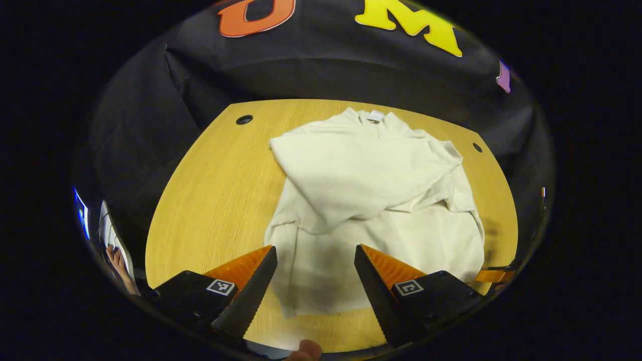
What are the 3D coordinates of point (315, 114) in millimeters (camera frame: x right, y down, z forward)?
(-12, -211, 392)

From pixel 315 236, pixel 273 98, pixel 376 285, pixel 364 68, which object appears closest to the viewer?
pixel 376 285

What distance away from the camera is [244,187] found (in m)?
0.273

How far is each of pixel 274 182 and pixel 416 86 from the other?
470 millimetres

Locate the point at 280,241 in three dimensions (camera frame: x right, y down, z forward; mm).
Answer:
(-53, 89, 199)

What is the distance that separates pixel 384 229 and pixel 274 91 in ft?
1.615

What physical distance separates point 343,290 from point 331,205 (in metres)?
0.139

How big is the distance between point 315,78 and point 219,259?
511 mm

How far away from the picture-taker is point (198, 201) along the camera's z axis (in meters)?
0.257

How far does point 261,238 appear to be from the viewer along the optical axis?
0.731ft

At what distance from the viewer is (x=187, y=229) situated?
0.221 meters

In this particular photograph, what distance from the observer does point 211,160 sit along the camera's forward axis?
1.067 ft

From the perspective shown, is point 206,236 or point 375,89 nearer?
point 206,236

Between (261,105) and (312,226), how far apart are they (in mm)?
450

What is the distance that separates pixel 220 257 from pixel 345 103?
512mm

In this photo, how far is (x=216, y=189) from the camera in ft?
0.894

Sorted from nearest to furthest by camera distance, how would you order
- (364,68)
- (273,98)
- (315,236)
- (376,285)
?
(376,285), (315,236), (364,68), (273,98)

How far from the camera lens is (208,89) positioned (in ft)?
1.223

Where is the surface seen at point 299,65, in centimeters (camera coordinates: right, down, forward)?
(-5.4, -35.4, 30.9)

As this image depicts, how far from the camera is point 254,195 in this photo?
26.4 cm

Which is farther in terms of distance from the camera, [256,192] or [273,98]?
[273,98]

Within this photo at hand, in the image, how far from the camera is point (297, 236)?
8.24 inches
